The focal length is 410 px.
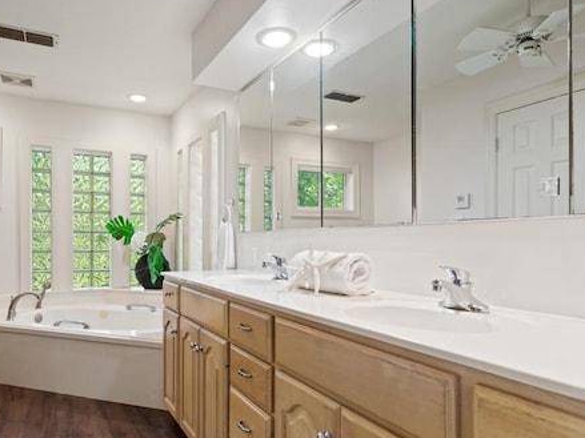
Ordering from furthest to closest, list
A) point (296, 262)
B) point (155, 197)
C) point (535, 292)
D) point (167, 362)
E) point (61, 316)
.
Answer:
1. point (155, 197)
2. point (61, 316)
3. point (167, 362)
4. point (296, 262)
5. point (535, 292)

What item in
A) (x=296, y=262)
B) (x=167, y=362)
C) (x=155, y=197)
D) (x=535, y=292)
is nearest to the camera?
(x=535, y=292)

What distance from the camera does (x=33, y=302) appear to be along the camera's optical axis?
11.3ft

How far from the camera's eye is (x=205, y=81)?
2604mm

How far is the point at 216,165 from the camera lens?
3.13 meters

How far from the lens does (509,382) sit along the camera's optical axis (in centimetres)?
64

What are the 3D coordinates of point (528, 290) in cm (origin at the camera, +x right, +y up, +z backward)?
(62, -20, -117)

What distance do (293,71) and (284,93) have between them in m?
0.14

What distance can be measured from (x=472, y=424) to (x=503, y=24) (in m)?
1.13

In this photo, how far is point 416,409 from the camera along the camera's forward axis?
775mm

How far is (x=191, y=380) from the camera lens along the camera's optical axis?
1.84 meters

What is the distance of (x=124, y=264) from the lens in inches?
157

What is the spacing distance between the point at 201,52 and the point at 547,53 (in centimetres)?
185

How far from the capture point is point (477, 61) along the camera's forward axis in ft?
4.53

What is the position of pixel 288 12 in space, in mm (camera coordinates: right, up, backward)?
(-30, 901, -1851)

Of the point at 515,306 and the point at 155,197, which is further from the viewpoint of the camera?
the point at 155,197

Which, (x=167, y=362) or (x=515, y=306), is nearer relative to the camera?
(x=515, y=306)

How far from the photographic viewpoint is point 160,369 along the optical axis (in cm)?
250

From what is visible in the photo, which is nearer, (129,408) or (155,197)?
(129,408)

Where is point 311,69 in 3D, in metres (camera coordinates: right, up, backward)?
(0.08, 0.74, -2.10)

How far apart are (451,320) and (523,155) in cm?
51

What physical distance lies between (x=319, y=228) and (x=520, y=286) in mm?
1002

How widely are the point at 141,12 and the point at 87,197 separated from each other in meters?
2.17
